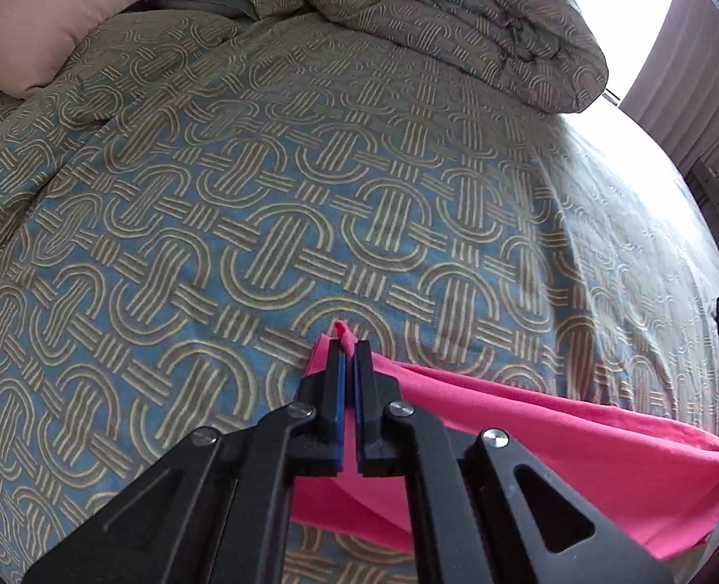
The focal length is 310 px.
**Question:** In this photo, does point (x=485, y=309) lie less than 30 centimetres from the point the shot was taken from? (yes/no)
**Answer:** Yes

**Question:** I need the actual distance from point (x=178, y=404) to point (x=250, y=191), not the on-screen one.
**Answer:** 14.8 centimetres

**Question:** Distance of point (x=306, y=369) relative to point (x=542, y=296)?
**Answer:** 17.9 centimetres

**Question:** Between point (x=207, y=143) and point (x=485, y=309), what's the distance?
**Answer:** 25.3 centimetres

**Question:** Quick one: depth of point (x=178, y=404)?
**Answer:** 13.0 centimetres

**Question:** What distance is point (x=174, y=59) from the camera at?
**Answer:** 24.3 centimetres

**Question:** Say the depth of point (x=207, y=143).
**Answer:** 21.4 centimetres

